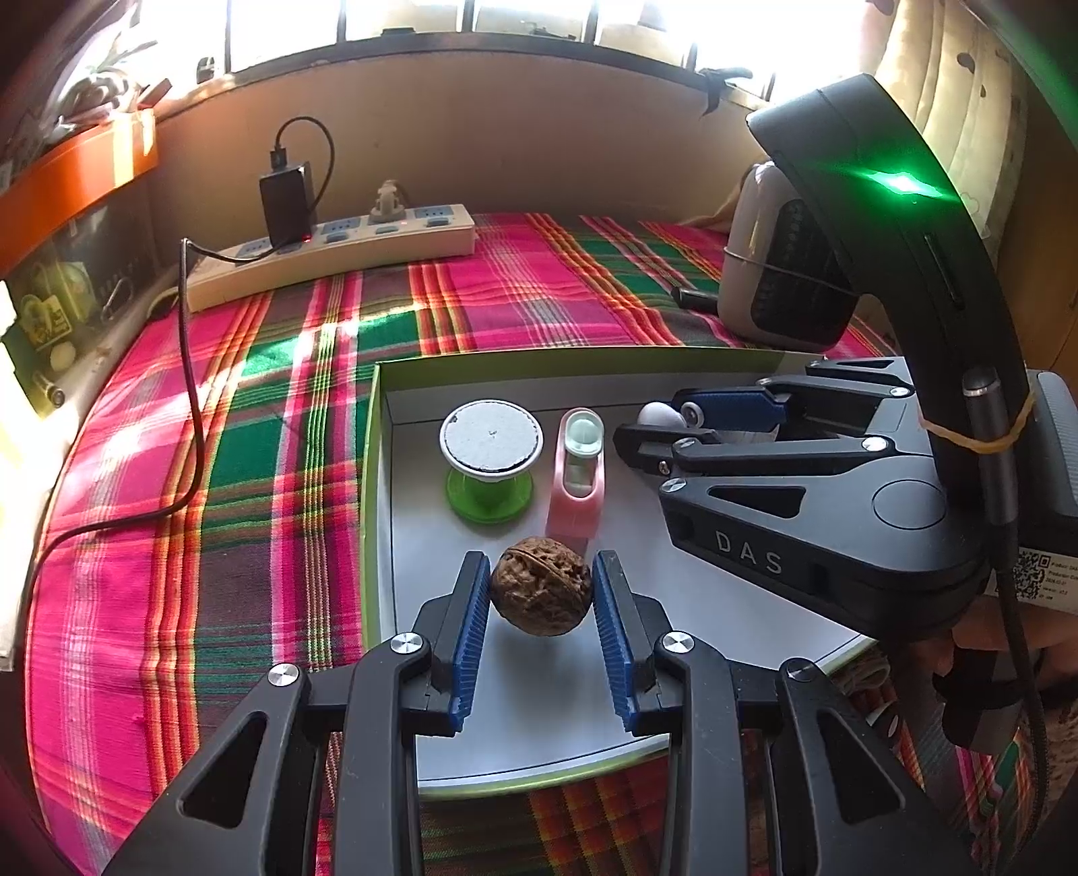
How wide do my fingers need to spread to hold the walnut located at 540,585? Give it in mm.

29

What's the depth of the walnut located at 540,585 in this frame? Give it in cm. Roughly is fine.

11

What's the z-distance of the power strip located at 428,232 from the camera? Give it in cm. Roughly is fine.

28

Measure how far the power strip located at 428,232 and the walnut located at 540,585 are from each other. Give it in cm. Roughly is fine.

28

